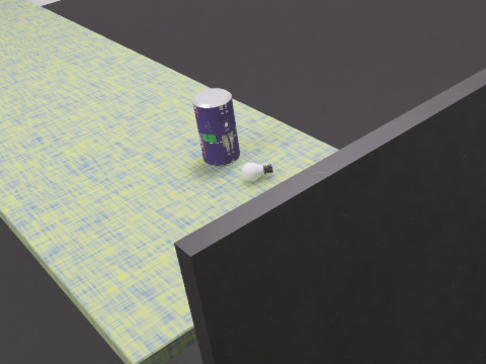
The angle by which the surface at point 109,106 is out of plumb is 90 deg.
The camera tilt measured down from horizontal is 34 deg.
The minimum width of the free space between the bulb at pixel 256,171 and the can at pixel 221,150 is 4.7 centimeters.
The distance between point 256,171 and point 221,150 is 8.3 centimeters.
